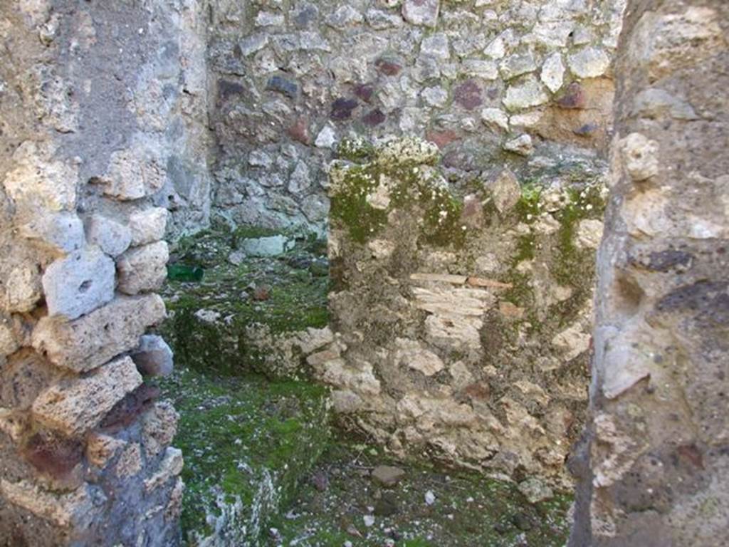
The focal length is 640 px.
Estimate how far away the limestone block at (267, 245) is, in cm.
387.1
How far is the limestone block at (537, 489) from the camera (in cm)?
254.7
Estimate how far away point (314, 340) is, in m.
2.775
